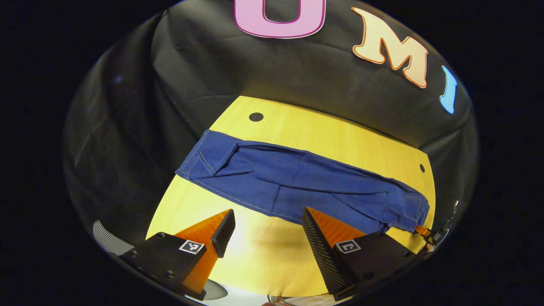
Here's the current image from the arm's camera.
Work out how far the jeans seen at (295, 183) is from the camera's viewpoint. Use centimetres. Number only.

36.1

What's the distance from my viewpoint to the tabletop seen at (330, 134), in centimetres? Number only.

48.8

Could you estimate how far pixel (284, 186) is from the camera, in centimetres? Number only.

36.5

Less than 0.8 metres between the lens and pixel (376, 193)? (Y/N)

Y

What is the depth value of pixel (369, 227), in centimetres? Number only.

28.1

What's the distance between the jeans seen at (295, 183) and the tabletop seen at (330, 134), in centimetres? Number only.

26.3

